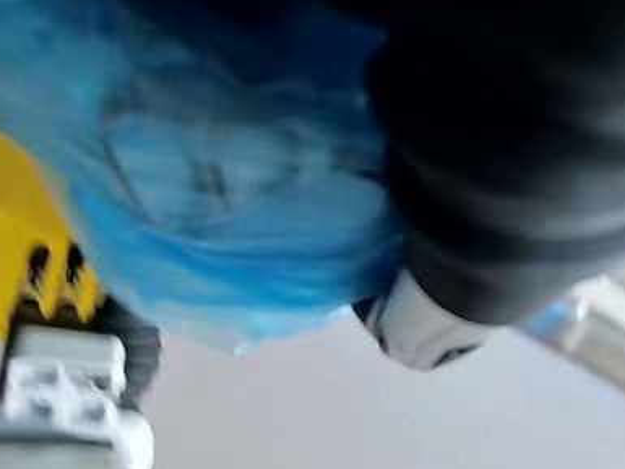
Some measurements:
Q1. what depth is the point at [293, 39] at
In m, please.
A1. About 0.079 m.

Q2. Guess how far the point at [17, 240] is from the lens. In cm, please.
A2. About 33.8 cm.

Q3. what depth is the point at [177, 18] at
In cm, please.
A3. About 8.0 cm.

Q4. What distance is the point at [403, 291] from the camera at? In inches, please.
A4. About 3.6 in.

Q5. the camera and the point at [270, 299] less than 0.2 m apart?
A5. Yes.

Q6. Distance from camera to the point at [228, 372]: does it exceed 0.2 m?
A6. Yes.

